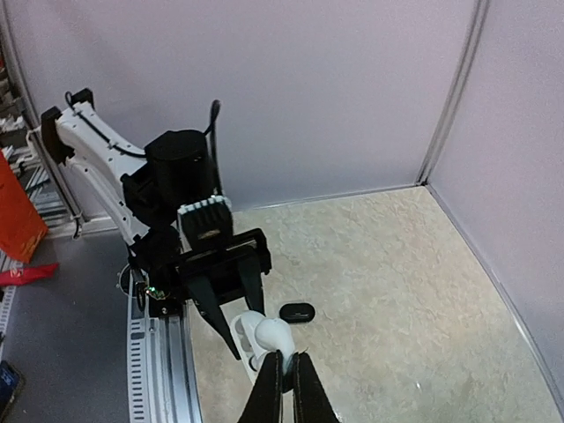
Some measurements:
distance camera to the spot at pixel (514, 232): 57.3 centimetres
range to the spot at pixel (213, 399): 43.1 centimetres
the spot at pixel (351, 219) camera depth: 74.4 centimetres
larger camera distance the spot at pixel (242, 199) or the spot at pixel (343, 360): the spot at pixel (242, 199)
